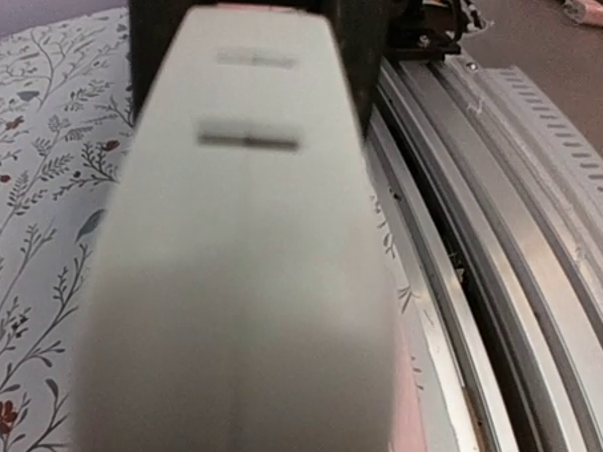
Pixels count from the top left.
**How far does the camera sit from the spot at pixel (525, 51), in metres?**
0.385

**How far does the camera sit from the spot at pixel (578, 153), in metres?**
0.272

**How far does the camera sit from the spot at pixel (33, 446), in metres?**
0.145

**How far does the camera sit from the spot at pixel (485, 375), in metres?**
0.179

